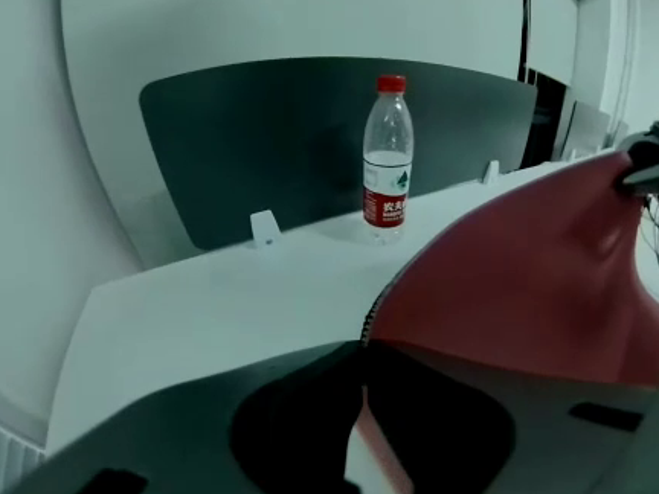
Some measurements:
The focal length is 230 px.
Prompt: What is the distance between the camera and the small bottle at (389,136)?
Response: 10.2 inches

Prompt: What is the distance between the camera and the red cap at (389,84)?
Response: 9.2 inches

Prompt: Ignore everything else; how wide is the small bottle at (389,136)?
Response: 2.3 inches

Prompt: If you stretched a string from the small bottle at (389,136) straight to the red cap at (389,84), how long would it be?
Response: 2.4 inches

